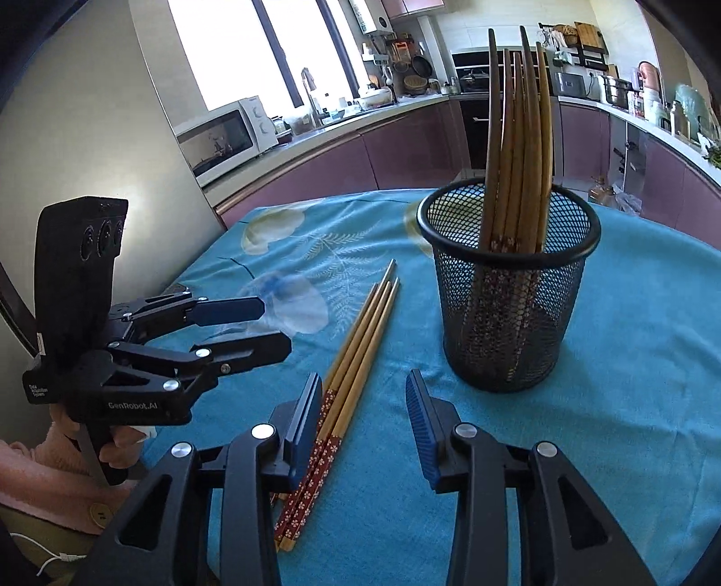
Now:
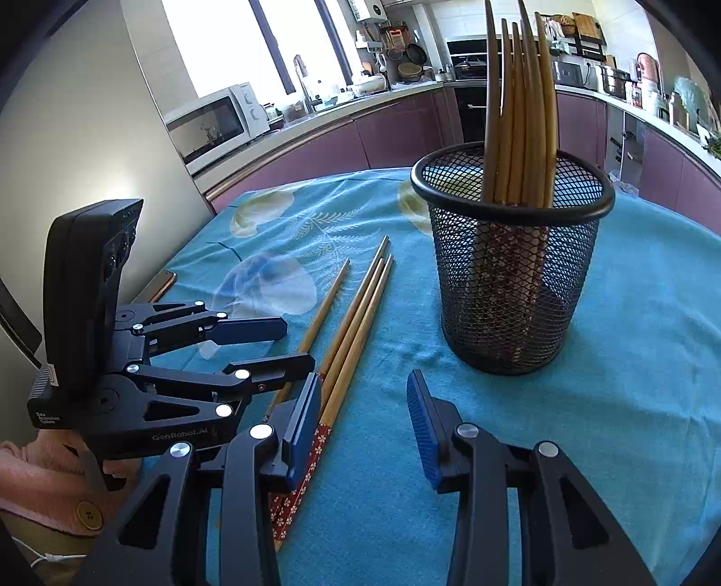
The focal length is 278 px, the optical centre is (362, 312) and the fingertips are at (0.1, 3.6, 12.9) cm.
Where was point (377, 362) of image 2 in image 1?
[384, 379]
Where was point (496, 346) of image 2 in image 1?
[492, 366]
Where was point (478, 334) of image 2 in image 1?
[476, 355]
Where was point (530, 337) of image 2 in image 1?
[523, 358]
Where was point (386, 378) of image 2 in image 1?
[393, 395]
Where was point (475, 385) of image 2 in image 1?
[472, 401]
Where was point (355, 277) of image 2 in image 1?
[363, 299]
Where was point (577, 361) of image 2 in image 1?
[568, 379]
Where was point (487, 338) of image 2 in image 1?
[484, 359]
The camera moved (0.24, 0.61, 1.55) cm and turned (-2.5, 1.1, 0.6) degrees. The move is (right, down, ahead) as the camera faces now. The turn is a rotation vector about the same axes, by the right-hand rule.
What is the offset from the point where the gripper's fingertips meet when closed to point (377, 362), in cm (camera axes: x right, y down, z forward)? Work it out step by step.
Same point in image 1: (384, 379)
Lens distortion: small
Without the rotation = (384, 379) rotated by (2.5, -1.1, -0.6) degrees = (379, 366)
Parallax in y = 366 - 362 = 4 px, too small to triangulate
Depth ≈ 16.1 cm
Right of the camera = (x - centre x) * depth / focal length = (377 - 362) * 16.1 / 278 = 0.9 cm
Down from the camera = (y - centre y) * depth / focal length = (362 - 312) * 16.1 / 278 = 2.9 cm
Offset = (right, down, depth) - fingertips = (0.9, 2.9, 16.1) - (0.1, 3.6, 12.9) = (0.8, -0.7, 3.2) cm
If I closed now, would that point be between the fingertips? no
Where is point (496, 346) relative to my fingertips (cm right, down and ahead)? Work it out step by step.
Same point in image 1: (492, 366)
Lens distortion: too large to triangulate
Depth ≈ 12.2 cm
Right of the camera ≈ 6.5 cm
Down from the camera ≈ 1.7 cm
Offset = (right, down, depth) - fingertips = (6.5, 1.7, 12.2) - (0.1, 3.6, 12.9) = (6.4, -1.9, -0.7) cm
If I closed now, would that point be between the fingertips? no
